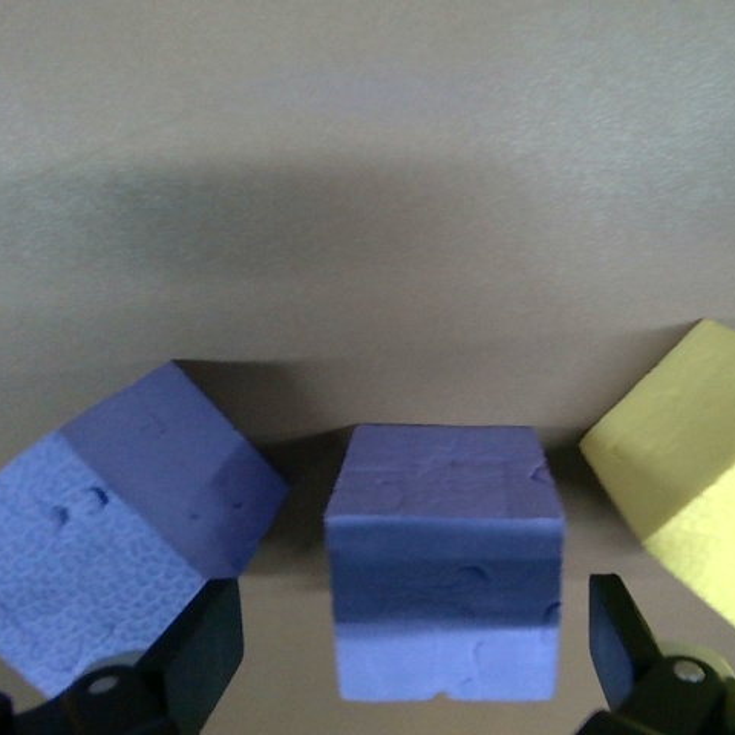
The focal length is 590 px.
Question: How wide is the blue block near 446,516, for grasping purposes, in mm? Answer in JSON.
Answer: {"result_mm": 57}

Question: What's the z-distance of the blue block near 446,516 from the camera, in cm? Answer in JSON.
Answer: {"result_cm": 14.7}

